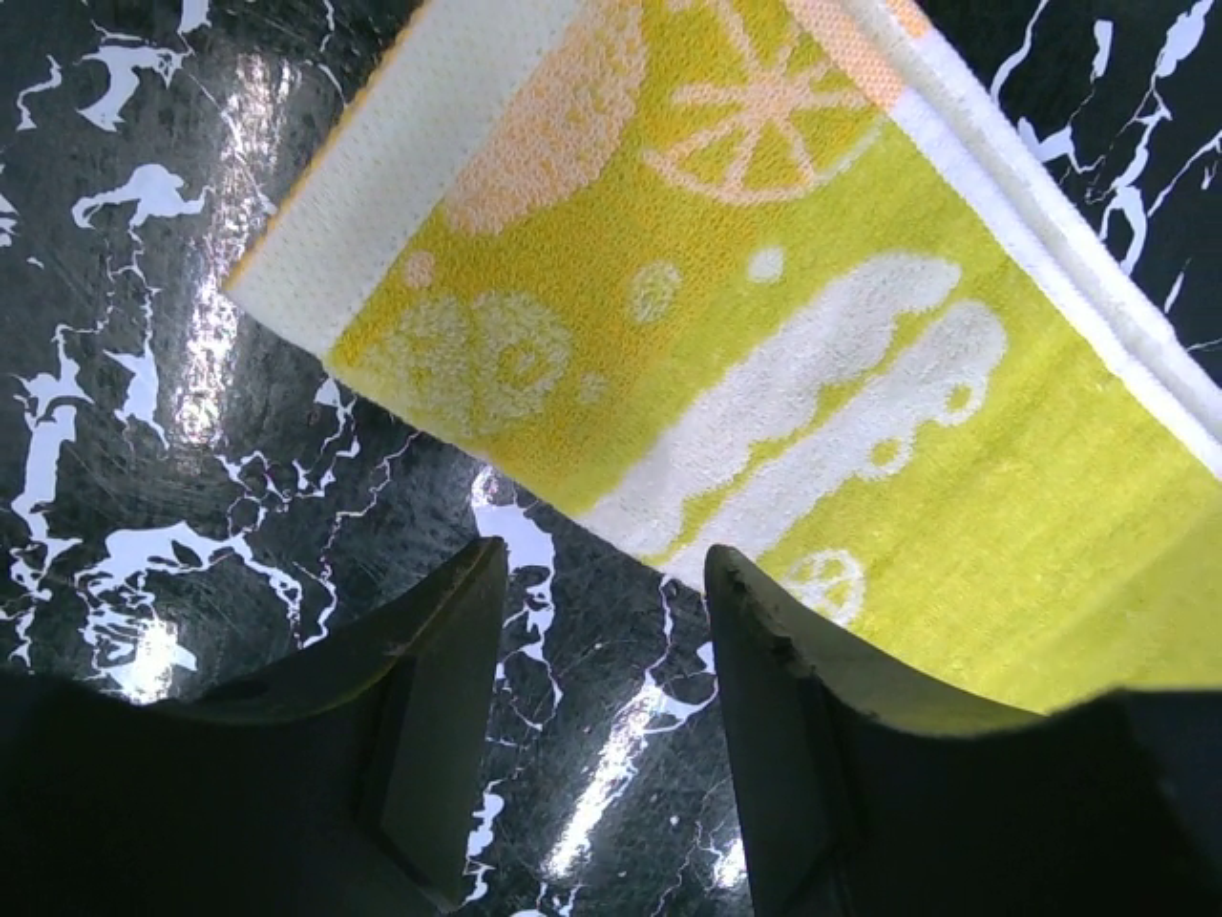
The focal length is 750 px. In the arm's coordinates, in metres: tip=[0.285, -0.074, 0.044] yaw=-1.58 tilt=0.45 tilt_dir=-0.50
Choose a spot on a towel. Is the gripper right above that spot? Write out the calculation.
Towel: pixel (722, 268)
Where the gripper would land: (577, 491)
Offset right in the image ~ 0.032 m
Offset up in the image ~ 0.051 m
Image right, in the arm's axes = (cos(yaw), sin(yaw)) = (cos(-1.58), sin(-1.58)) = (-0.009, -1.000)
Image up, in the arm's axes = (-sin(yaw), cos(yaw)) = (1.000, -0.009)
Move = offset right * image right + offset up * image up = 0.032 * (-0.009, -1.000) + 0.051 * (1.000, -0.009) = (0.051, -0.032) m
Goal = tip + move = (0.285, -0.074) + (0.051, -0.032) = (0.336, -0.106) m
Length of the move = sqrt(0.051**2 + (-0.032)**2) = 0.060 m
Lined up (within 0.02 m)? 0.060 >= 0.02, so no
